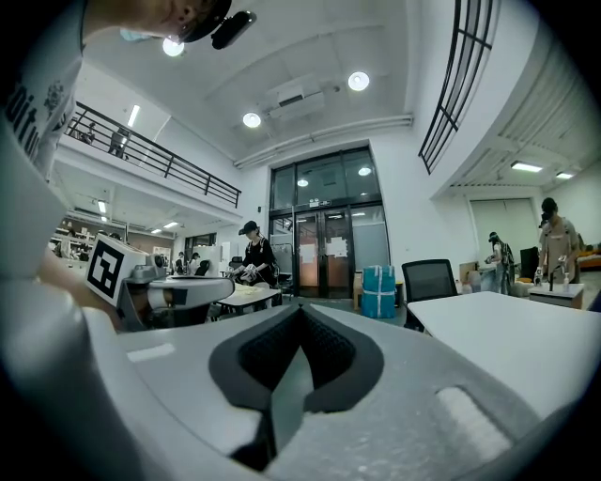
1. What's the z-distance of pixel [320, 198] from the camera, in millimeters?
4073 mm
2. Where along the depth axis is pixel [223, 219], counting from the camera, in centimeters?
411.4 cm
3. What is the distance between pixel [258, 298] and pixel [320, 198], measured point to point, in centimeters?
353.6 cm
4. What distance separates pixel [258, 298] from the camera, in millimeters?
1032 mm
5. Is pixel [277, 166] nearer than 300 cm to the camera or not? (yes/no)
No
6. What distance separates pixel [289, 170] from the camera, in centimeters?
466.6 cm
